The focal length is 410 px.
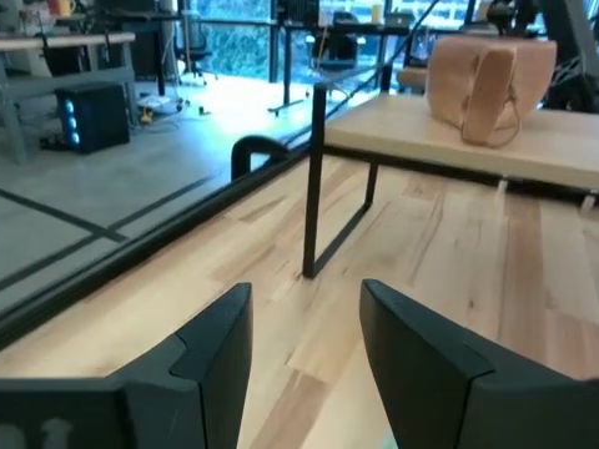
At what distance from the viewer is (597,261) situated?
46.0 cm

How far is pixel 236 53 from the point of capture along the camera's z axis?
468.1cm

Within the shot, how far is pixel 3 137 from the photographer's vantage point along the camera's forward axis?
10.185 feet

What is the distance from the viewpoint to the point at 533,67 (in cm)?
31.1

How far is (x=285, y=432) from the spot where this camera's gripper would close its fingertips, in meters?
0.18

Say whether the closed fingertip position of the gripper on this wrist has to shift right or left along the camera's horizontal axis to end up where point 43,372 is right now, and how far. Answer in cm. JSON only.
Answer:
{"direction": "left", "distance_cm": 18.4}

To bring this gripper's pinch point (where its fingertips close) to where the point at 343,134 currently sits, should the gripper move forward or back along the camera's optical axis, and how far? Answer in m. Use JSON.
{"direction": "forward", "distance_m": 0.211}

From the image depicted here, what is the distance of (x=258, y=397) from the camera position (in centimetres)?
26.9

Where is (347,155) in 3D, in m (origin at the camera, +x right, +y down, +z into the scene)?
(0.083, -0.123, 0.727)

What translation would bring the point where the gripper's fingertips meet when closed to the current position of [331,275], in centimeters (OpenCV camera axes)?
(2.9, 3.0, 29.4)

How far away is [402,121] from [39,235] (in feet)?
6.86

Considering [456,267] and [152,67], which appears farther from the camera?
[152,67]

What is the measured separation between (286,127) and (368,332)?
363.1 cm

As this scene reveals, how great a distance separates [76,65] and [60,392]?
3753 mm

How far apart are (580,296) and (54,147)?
139.31 inches

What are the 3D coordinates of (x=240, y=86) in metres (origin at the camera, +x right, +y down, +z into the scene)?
(-0.723, -1.660, 4.835)

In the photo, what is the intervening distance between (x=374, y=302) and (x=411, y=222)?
0.44 metres

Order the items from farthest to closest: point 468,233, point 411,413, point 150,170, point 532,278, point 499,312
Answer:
1. point 150,170
2. point 468,233
3. point 532,278
4. point 499,312
5. point 411,413

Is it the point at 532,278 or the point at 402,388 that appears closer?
the point at 402,388

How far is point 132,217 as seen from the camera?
2.13 meters

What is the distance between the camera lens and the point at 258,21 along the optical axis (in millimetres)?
4350

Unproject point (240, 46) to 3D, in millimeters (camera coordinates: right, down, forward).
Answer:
(-692, -2053, 4631)

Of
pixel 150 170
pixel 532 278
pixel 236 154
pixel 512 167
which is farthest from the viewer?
pixel 150 170

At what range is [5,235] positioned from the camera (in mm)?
1891

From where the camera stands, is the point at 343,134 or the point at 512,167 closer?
the point at 512,167

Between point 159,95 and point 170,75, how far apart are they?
0.37 meters

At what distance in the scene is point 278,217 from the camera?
19.87 inches
